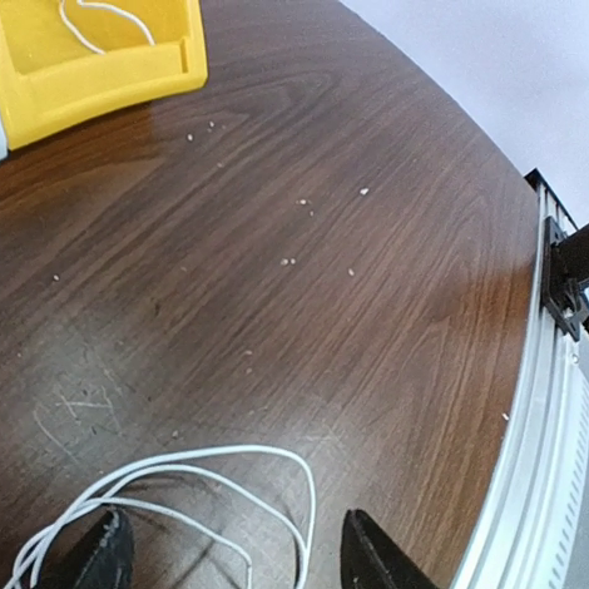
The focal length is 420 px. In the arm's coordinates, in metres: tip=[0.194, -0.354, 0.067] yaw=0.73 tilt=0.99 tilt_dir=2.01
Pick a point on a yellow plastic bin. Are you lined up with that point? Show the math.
Yellow plastic bin: at (53, 84)
Going straight down, the gripper lands at: (175, 528)
Gap right in the picture ≈ -0.079 m
Gap up in the picture ≈ 0.156 m
Picture right, in the arm's axes = (cos(yaw), sin(yaw)) = (cos(0.73), sin(0.73)) = (0.745, 0.667)
Picture up, in the arm's axes = (-sin(yaw), cos(yaw)) = (-0.667, 0.745)
Move = gap right * picture right + gap up * picture up = -0.079 * (0.745, 0.667) + 0.156 * (-0.667, 0.745) = (-0.163, 0.064) m
Goal = tip + move = (0.194, -0.354) + (-0.163, 0.064) = (0.031, -0.290) m
Length of the move = sqrt((-0.163)^2 + 0.064^2) = 0.175 m
Lined up (within 0.02 m)? 0.175 >= 0.02, so no
